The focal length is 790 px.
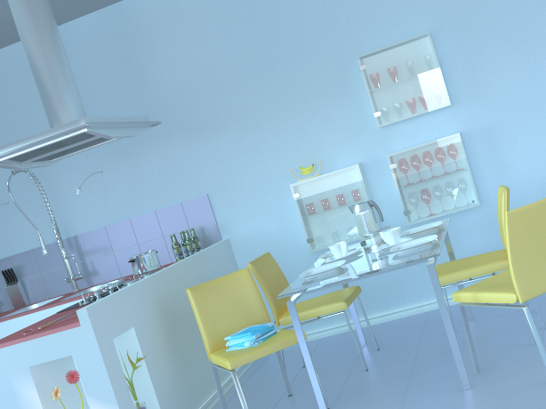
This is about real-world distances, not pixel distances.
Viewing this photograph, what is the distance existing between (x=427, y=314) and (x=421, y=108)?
1.27 m

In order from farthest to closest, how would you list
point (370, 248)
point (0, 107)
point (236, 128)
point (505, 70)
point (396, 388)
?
point (0, 107)
point (236, 128)
point (505, 70)
point (370, 248)
point (396, 388)

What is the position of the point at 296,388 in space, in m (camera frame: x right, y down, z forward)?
(0.12, 0.97, 4.11)

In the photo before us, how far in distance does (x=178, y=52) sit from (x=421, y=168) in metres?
1.76

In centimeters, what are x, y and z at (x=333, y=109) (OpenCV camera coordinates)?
(38, -60, 497)

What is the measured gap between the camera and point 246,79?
5.09 metres

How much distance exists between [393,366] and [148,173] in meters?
2.25

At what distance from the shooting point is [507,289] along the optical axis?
316 centimetres

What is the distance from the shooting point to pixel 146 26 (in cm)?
523

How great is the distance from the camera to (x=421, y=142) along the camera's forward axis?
4.86 meters

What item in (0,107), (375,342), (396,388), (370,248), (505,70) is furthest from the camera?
(0,107)

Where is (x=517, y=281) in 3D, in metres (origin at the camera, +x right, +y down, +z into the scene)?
(0.96, 0.30, 3.06)

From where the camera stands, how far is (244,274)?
396 cm

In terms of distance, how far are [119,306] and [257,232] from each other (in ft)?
5.58

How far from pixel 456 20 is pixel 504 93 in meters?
0.53

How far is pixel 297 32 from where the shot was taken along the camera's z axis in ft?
16.3

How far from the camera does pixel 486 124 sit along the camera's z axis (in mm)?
4744

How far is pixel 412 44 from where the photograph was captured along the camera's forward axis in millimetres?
4652

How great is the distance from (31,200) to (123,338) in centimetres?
222

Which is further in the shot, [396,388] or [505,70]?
[505,70]

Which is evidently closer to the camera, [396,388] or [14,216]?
[396,388]

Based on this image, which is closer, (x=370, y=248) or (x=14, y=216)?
(x=370, y=248)

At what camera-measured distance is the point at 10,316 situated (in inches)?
198
